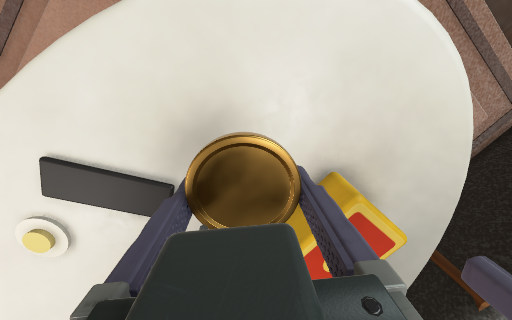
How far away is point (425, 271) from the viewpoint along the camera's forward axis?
70.1cm

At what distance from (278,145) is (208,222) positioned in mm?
69

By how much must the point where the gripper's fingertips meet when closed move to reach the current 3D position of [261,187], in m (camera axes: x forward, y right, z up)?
(-0.040, 0.013, -0.002)

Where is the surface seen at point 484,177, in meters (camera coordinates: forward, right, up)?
(0.737, 0.849, -0.065)

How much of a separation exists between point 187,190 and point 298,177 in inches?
2.74

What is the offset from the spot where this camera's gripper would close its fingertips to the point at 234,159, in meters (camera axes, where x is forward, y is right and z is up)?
(-0.048, -0.004, 0.016)

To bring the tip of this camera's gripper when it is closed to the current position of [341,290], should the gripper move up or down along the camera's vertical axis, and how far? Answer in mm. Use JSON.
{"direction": "down", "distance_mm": 20}

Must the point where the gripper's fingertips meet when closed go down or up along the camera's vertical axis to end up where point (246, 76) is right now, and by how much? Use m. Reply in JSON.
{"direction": "up", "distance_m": 0.134}

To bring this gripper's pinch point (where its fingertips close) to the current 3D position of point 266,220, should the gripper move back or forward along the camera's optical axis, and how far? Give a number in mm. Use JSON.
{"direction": "back", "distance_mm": 32}

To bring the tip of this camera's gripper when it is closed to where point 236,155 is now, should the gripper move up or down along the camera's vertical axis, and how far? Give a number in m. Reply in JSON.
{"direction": "up", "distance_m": 0.019}

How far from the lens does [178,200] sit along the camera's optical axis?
12.4cm

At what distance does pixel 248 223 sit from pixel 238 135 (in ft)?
0.20

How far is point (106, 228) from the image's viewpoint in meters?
0.35

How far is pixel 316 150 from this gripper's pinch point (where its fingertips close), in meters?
0.19

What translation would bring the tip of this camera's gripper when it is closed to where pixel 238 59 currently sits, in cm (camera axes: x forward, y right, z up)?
(10.4, -1.5, 15.4)

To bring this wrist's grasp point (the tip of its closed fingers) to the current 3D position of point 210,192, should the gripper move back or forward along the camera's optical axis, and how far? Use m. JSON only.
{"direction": "back", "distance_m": 0.041}

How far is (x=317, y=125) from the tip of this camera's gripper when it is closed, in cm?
18.8

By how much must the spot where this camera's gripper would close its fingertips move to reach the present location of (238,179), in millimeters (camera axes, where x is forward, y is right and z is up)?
(-43, -2, 4)

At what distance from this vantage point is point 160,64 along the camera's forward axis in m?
0.27

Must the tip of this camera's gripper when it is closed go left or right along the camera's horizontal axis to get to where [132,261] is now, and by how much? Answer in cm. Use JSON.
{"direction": "left", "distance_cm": 4.1}
